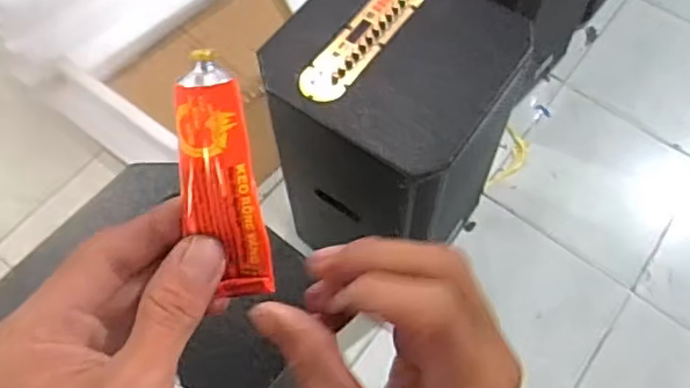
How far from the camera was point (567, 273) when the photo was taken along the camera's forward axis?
1.448 metres

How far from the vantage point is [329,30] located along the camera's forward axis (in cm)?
104.4

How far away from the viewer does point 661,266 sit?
4.773 feet

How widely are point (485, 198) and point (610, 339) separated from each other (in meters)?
0.400

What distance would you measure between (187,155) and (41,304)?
73 millimetres

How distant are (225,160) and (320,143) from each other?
816 millimetres

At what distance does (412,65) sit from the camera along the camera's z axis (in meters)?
1.023

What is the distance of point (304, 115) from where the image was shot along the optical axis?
1.027 metres

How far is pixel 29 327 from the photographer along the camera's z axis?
0.789 ft

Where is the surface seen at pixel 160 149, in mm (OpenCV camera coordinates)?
(-412, -102, 1532)

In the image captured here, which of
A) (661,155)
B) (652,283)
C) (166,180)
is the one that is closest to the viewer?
(166,180)

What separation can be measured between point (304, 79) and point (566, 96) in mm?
883

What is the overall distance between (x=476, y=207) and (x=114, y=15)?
1.035 meters

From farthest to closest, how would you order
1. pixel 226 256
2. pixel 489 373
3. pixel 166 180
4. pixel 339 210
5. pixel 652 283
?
pixel 652 283 > pixel 339 210 > pixel 166 180 > pixel 226 256 > pixel 489 373

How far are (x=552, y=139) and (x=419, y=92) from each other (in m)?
0.758

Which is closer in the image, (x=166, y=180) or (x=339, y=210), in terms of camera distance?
(x=166, y=180)

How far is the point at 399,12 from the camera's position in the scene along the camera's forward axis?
1.064m

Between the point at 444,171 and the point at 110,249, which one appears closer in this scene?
the point at 110,249

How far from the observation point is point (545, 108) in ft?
5.434

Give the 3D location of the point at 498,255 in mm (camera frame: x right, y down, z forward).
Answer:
(344, 135, 1488)

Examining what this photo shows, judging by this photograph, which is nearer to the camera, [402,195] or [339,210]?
[402,195]

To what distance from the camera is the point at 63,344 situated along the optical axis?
241 millimetres

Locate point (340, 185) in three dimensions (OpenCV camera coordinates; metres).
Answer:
(-0.005, -0.015, 1.121)
